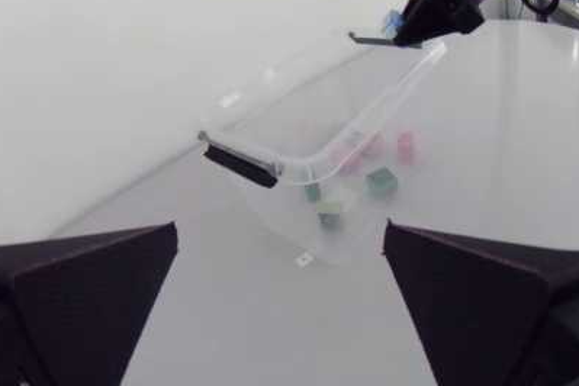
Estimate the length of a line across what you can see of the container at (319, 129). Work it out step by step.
Actual span ≈ 23.4 cm
Opposite edges: (290, 56), (401, 192)
Apparent span = √((401 − 290)² + (192 − 56)²) = 176 px
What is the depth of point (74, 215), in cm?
56.9
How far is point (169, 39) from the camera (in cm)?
56.0
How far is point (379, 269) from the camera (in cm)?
33.3
